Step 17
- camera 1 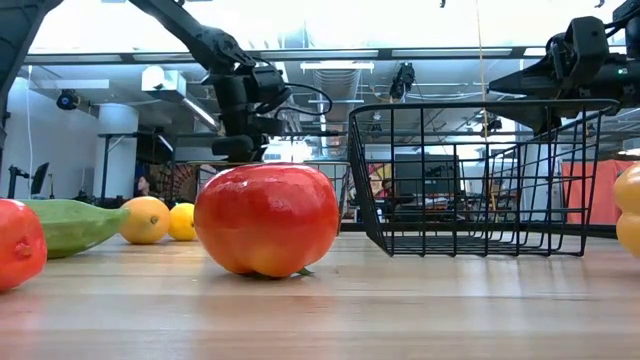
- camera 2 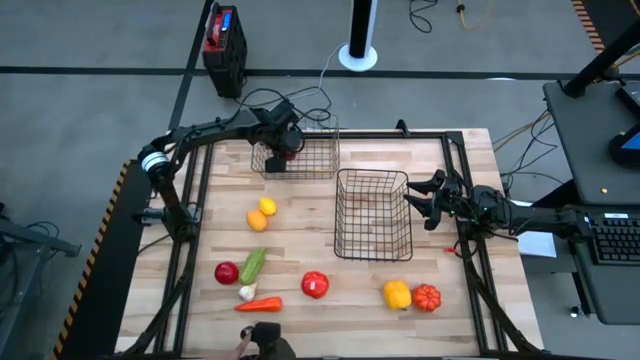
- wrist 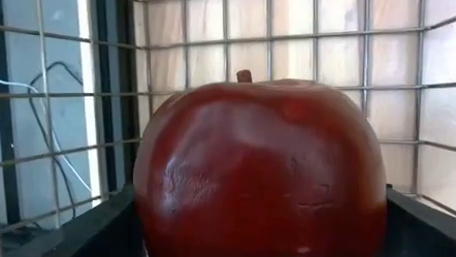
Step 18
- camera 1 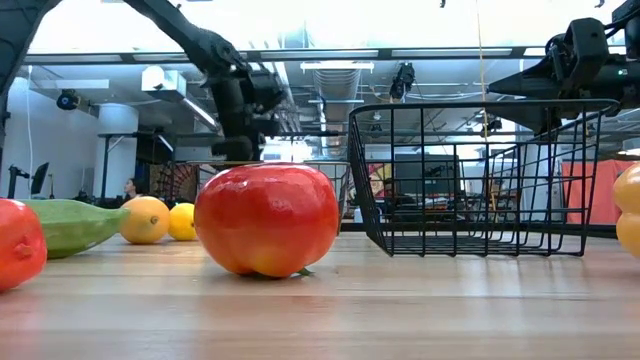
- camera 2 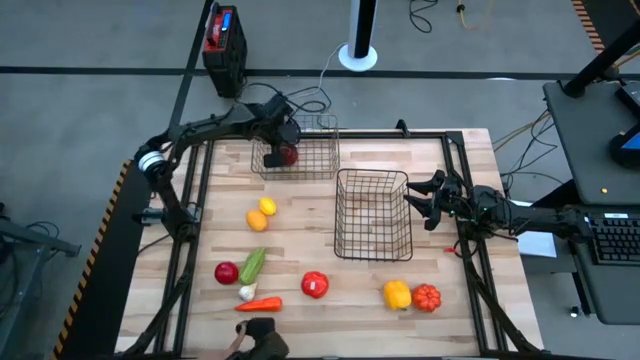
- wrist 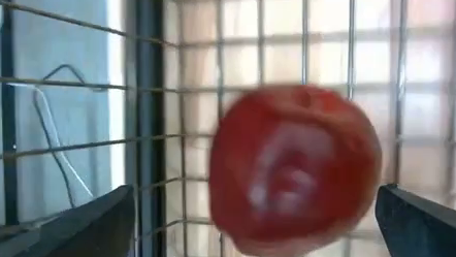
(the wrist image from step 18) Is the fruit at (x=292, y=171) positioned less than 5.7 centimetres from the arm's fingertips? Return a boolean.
true

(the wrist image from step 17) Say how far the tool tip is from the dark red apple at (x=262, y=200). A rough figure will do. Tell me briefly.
Something like 4 centimetres.

